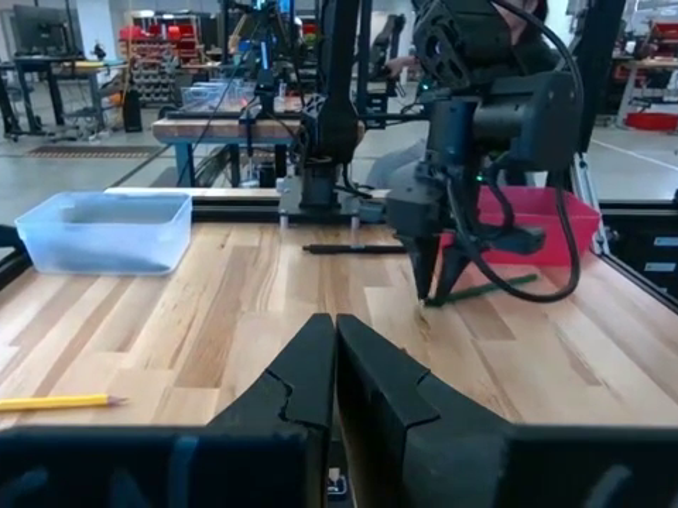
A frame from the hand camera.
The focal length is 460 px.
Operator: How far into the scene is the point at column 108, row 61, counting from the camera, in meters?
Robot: about 4.182 m
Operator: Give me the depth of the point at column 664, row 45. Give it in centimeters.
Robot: about 445.8 cm
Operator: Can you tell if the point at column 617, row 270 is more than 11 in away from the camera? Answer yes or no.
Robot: yes
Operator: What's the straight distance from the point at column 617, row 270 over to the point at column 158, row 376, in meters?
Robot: about 0.553 m
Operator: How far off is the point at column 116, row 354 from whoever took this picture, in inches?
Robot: about 15.4 in
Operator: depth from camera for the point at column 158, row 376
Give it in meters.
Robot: about 0.369 m
